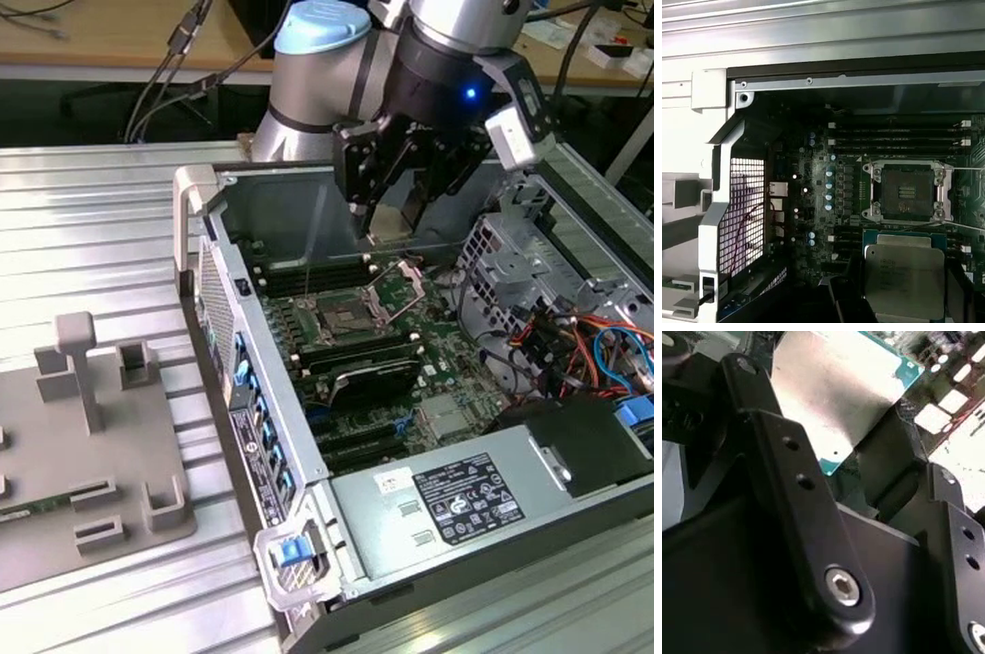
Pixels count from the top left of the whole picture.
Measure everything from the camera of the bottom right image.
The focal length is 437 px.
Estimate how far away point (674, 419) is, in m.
0.109
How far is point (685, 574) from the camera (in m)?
0.066
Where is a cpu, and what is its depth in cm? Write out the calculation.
Location: (836, 388)
Endpoints: (780, 336), (876, 422)
Size in pixels = sqrt((876 - 780)**2 + (422 - 336)**2) = 129 px
Physical size ~ 4.4 cm
Distance from the camera = focal length * physical size / size in pixels = 437 * 4.4 / 129 = 14.9 cm
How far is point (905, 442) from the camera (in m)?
0.140
